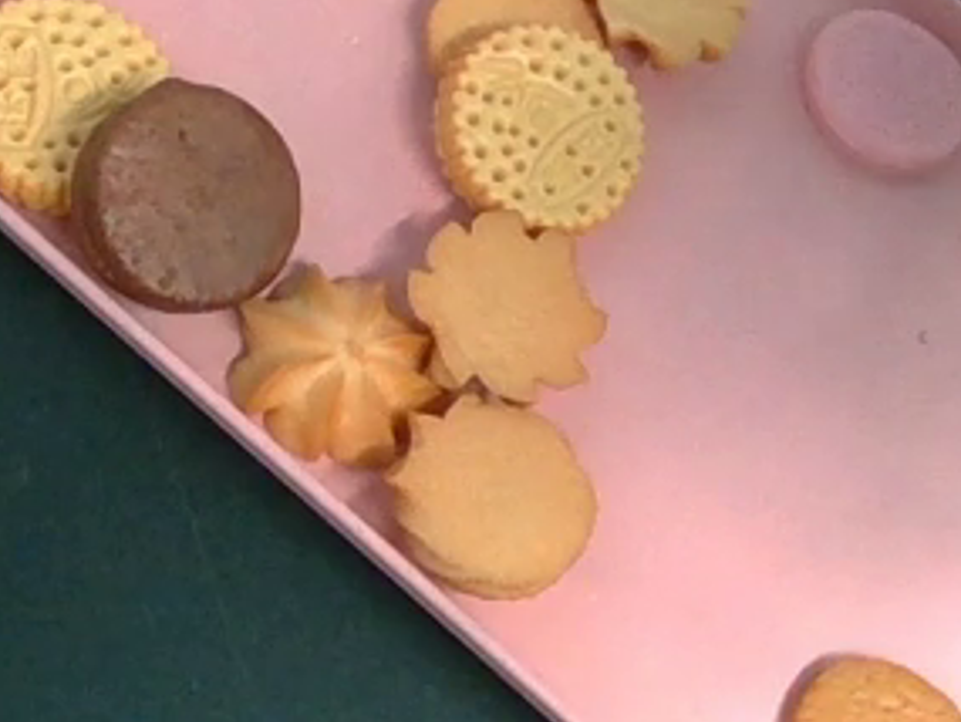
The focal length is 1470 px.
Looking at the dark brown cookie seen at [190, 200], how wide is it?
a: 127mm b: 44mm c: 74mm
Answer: b
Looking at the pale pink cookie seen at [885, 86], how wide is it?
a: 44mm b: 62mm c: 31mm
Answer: a
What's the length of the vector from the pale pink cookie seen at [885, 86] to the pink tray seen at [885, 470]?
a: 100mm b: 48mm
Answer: a
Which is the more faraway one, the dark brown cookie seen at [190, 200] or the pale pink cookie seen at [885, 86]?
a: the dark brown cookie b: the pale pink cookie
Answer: b
